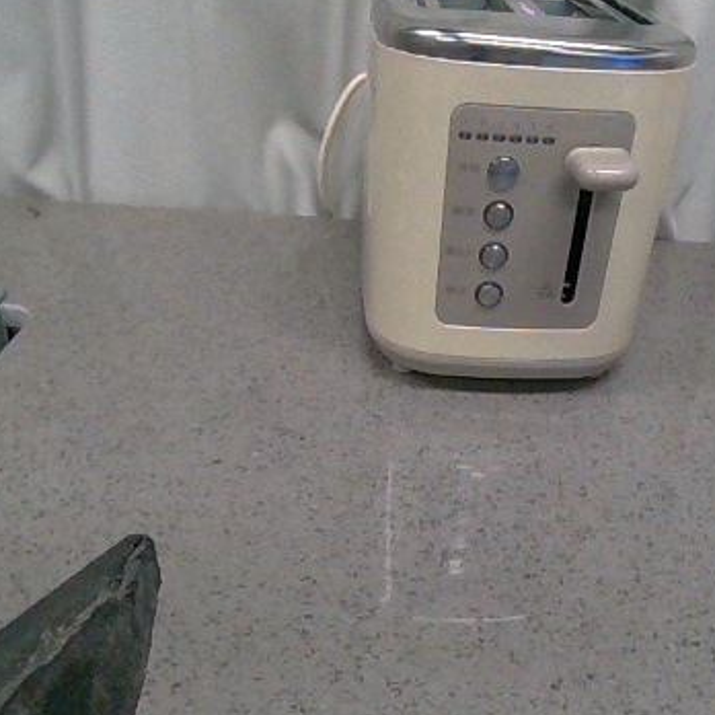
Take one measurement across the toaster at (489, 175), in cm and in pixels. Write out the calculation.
True size ≈ 15.2 cm
Endpoints: (365, 168), (665, 186)
Apparent size = √((665 - 365)² + (186 - 168)²) = 301 px
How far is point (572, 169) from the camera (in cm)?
38.6
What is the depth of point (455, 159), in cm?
38.9
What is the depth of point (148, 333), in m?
0.507
